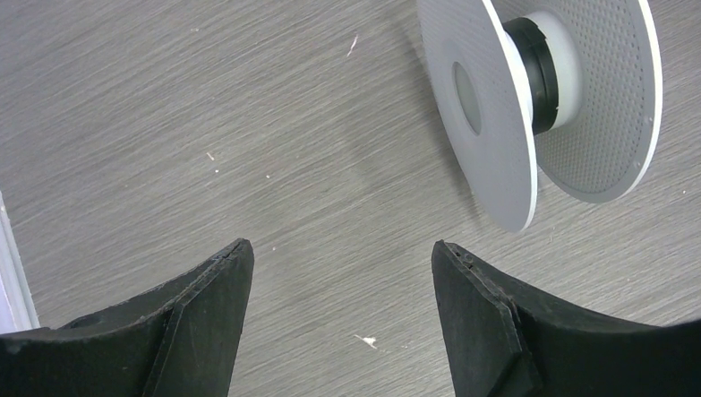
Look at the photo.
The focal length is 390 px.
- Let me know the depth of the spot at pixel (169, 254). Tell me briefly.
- Depth: 399 mm.
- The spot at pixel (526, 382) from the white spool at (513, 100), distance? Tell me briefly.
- 144 mm or so.
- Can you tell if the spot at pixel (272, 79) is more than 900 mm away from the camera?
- Nope.
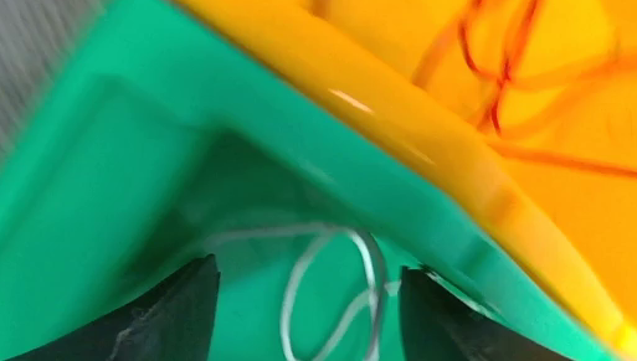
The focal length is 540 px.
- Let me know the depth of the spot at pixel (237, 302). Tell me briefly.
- Depth: 171 mm.
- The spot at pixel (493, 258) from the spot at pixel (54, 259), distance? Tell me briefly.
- 84 mm or so.
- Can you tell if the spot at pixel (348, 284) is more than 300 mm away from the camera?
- Nope.
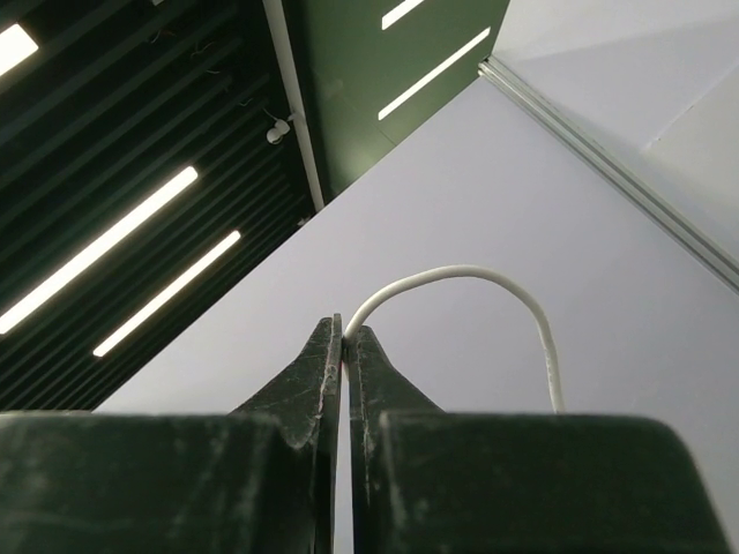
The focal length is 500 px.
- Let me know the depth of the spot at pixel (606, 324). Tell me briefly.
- Depth: 887 mm.
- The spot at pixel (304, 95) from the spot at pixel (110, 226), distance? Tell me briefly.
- 1109 mm or so.
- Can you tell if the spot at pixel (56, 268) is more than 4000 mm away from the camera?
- Nope.
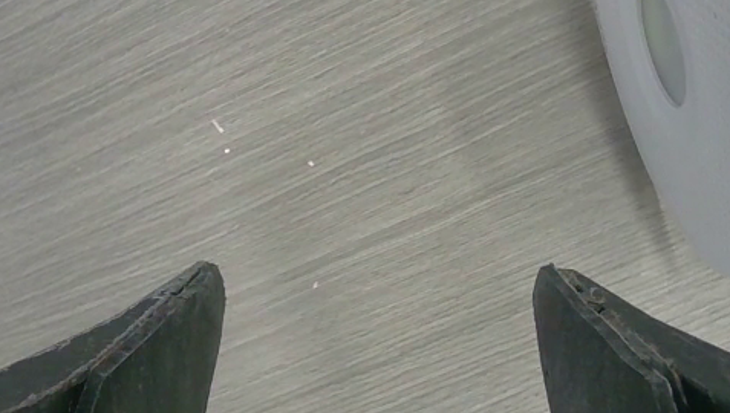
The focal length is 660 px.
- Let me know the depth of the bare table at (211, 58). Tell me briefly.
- Depth: 427 mm.
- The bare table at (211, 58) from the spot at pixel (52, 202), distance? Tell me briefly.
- 141 mm or so.
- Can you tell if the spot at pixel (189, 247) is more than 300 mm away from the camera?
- Yep.
